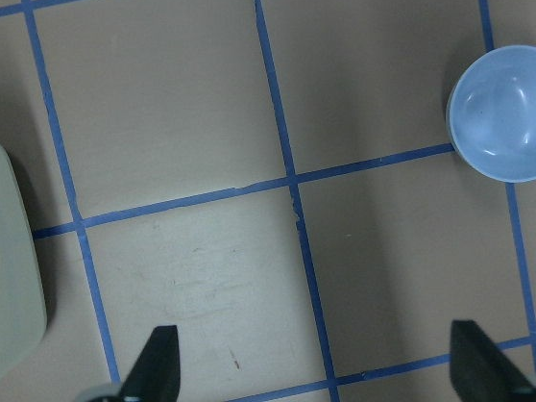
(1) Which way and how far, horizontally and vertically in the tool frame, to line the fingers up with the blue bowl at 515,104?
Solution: Move 24.4 cm to the right and 9.5 cm up.
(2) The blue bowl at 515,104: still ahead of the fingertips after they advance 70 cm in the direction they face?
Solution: nope
